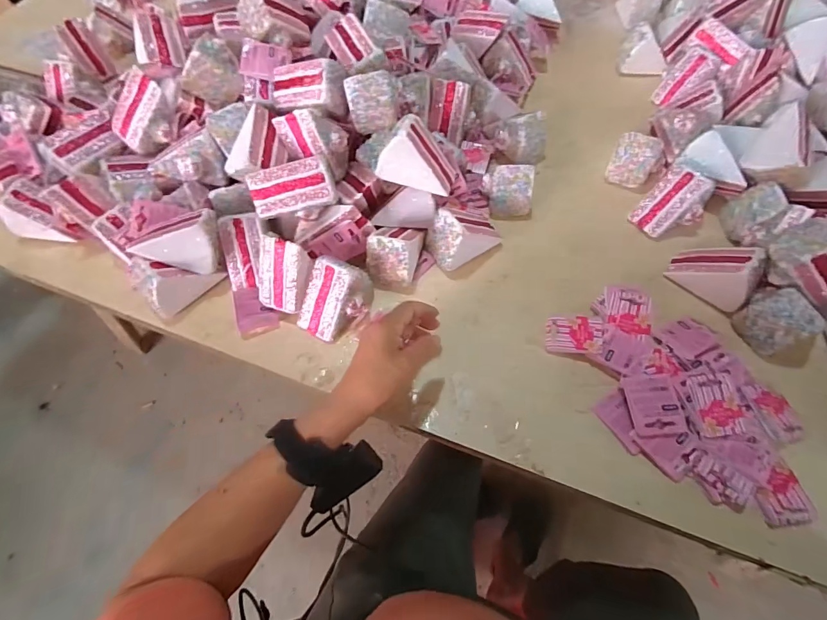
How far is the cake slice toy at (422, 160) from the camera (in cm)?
46.5
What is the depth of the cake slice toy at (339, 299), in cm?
46.7
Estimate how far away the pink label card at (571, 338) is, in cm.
46.7
